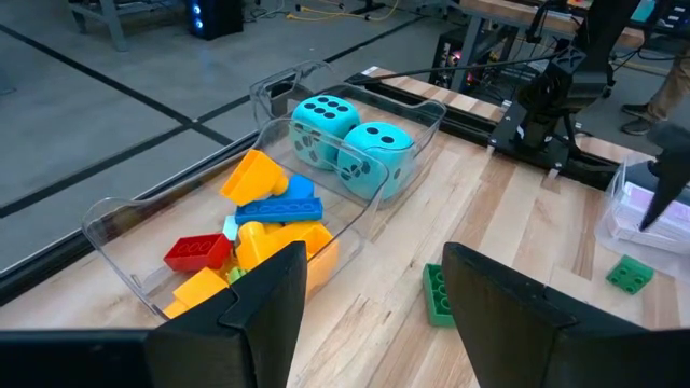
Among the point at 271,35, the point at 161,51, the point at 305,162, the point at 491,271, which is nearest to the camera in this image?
the point at 491,271

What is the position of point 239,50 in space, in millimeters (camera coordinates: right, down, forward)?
(-1017, -1397, 3298)

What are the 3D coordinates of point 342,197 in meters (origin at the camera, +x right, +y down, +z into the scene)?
(-0.007, 0.001, 0.499)

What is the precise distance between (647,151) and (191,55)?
369.8 cm

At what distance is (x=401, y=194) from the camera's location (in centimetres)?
51.5

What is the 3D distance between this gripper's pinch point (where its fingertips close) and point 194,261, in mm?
295

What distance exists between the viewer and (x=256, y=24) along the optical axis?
3.894m

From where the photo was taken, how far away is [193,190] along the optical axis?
47.3 centimetres

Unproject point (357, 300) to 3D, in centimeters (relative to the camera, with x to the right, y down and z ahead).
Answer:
(1.1, 11.0, 37.4)

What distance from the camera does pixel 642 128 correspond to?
2688mm

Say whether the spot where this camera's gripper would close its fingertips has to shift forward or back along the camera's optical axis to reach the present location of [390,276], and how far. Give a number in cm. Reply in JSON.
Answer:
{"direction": "forward", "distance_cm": 29.1}

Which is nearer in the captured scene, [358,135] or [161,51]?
[358,135]

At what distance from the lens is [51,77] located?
257.2cm

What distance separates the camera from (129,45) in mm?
3130

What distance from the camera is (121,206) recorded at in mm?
408

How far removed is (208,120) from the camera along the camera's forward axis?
2294 millimetres

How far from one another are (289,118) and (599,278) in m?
0.464

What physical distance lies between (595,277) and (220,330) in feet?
1.634

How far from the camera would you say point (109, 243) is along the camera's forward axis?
40.1 centimetres

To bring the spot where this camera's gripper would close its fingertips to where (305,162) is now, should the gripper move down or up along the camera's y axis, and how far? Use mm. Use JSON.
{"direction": "up", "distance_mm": 73}

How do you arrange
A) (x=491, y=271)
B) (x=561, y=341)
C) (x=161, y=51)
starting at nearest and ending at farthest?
(x=561, y=341) → (x=491, y=271) → (x=161, y=51)

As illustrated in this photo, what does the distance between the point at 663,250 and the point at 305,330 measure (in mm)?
481

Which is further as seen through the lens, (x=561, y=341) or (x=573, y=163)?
(x=573, y=163)

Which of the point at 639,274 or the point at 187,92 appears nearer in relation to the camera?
the point at 639,274

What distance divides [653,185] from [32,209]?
7.174ft

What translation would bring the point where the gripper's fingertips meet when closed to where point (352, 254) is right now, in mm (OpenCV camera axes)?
(-4, 50, 310)

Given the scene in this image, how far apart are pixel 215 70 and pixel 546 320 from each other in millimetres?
3234
